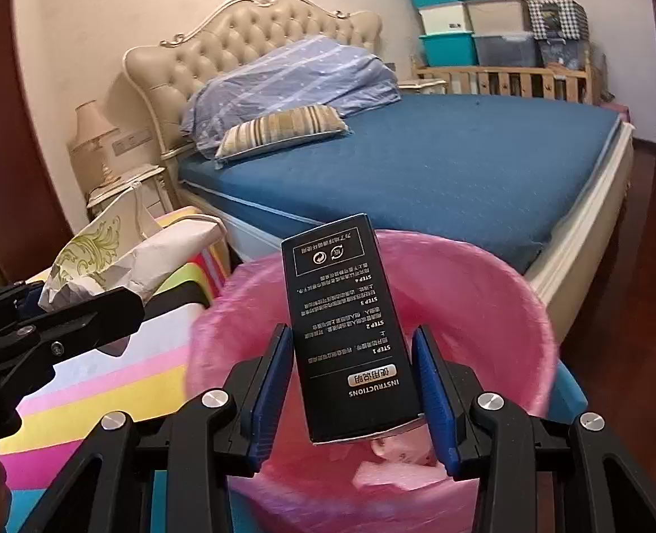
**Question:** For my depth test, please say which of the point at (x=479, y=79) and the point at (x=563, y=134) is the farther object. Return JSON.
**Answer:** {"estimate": "point at (x=479, y=79)"}

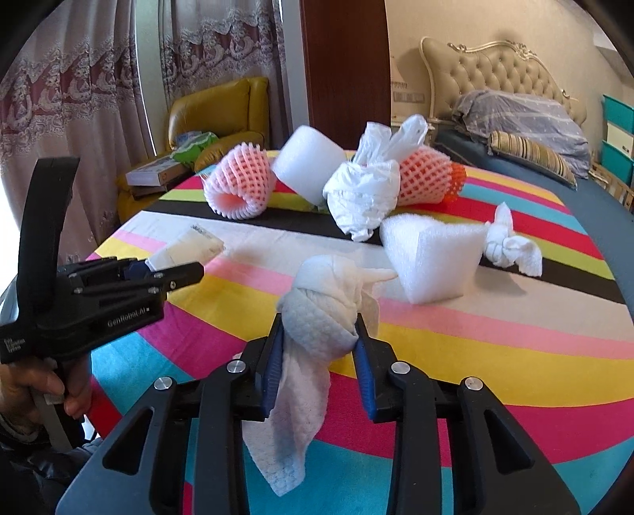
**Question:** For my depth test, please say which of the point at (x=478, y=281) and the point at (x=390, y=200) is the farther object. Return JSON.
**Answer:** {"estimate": "point at (x=390, y=200)"}

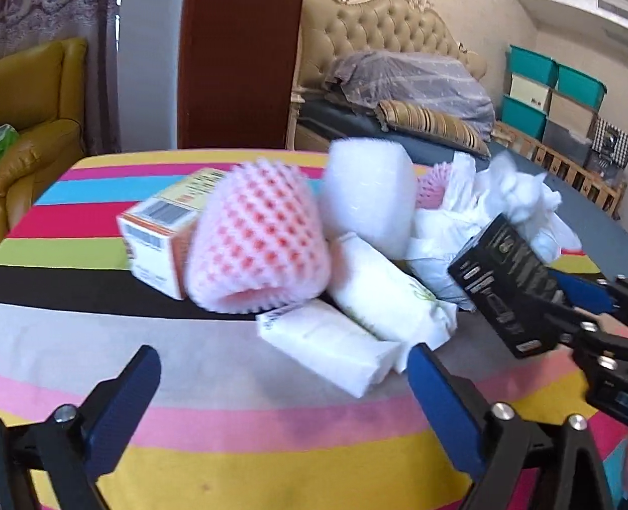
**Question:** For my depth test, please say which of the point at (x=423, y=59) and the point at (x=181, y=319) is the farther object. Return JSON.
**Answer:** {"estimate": "point at (x=423, y=59)"}

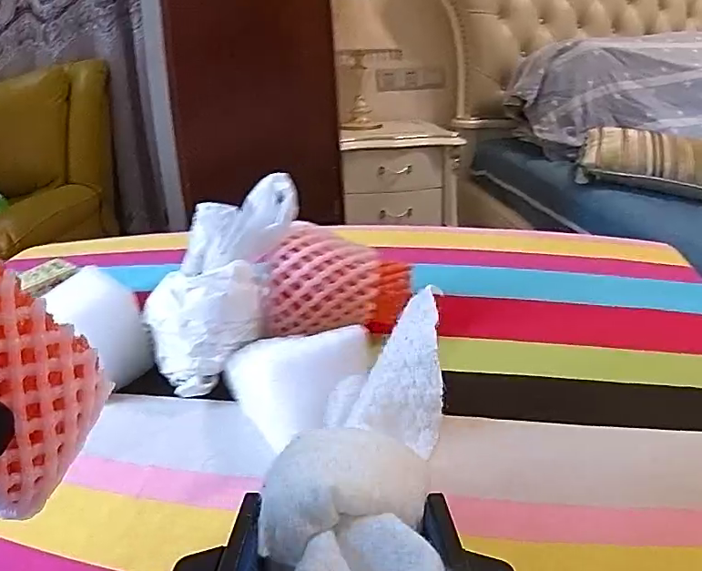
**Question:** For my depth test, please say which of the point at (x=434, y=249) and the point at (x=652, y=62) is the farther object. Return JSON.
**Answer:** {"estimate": "point at (x=652, y=62)"}

